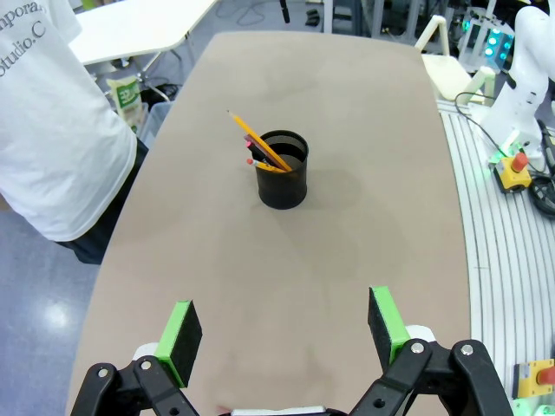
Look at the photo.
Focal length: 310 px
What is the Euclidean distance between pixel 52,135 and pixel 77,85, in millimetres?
125

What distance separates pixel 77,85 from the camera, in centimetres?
53.2

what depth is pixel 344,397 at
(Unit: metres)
0.367

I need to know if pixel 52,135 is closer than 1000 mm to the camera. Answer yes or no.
Yes

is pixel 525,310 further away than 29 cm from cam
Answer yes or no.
Yes

